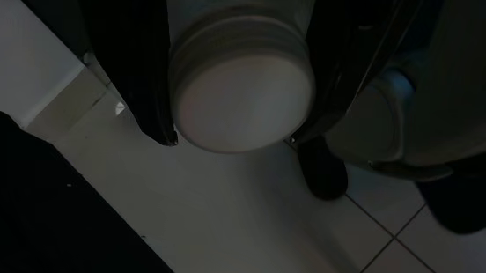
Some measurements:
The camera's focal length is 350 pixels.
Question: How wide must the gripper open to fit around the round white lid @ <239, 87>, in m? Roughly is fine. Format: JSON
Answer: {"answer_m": 0.03}

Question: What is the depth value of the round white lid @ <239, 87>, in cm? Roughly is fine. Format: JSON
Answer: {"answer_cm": 7}

